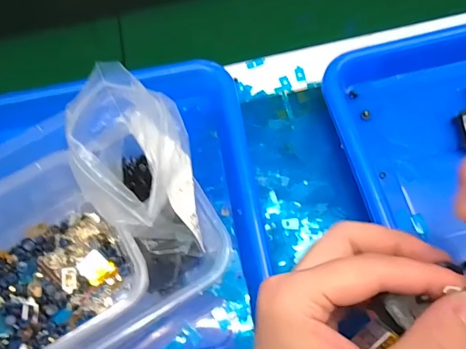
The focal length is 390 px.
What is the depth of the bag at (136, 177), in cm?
24.8
